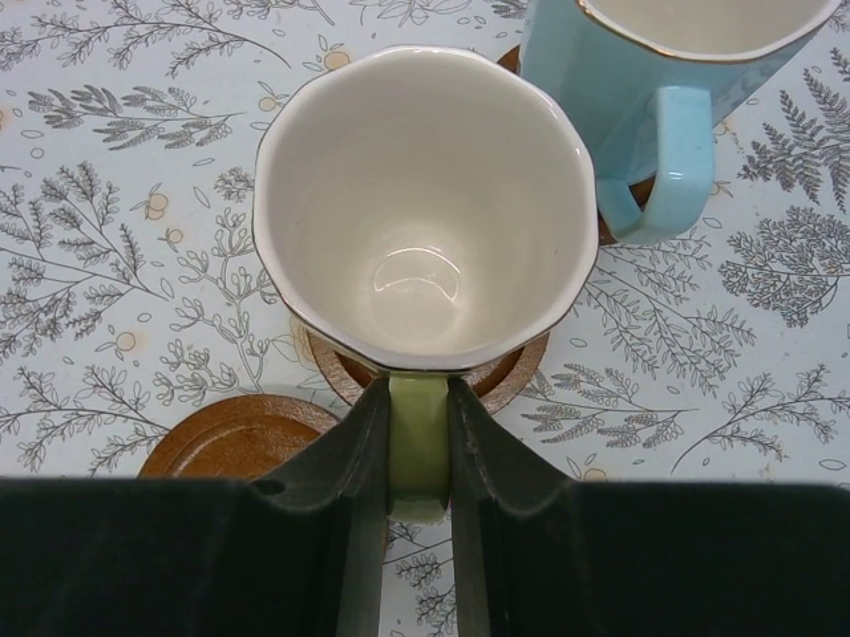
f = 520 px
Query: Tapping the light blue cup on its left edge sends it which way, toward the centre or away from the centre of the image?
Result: Away from the centre.
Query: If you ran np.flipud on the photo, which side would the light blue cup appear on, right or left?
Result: Right.
